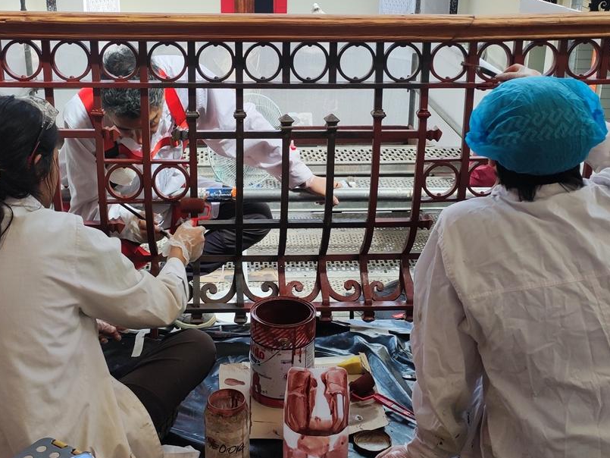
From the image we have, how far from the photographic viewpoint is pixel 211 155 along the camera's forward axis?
315 cm

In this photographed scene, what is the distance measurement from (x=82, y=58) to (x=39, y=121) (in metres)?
5.60

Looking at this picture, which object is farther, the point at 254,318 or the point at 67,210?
the point at 67,210

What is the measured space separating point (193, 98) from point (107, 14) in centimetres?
28

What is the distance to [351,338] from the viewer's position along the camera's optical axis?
2.26 metres

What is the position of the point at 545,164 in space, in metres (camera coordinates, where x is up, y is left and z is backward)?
(0.11, -0.41, -1.32)

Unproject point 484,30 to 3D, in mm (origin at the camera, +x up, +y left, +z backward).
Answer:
(472, -427, -1860)

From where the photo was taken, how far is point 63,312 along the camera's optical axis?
4.64ft

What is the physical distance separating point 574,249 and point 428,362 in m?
0.32

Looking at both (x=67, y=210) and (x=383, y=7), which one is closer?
(x=67, y=210)

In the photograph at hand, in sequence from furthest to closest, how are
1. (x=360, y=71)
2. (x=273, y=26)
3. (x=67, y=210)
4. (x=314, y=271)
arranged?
(x=360, y=71) → (x=314, y=271) → (x=67, y=210) → (x=273, y=26)

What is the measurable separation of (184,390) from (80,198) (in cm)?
88

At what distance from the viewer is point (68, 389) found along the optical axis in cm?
144

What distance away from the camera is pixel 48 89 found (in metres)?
1.87

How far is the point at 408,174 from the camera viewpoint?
8.80 ft

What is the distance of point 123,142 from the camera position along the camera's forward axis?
228cm

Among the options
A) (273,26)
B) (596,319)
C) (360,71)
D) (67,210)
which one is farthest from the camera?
(360,71)

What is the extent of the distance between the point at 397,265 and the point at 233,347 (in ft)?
5.82

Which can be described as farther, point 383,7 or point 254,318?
point 383,7

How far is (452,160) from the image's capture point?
205cm

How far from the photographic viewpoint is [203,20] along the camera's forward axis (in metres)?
1.77

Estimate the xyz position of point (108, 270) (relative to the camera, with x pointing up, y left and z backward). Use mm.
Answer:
(-77, 366, -1468)

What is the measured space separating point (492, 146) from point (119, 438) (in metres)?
0.90
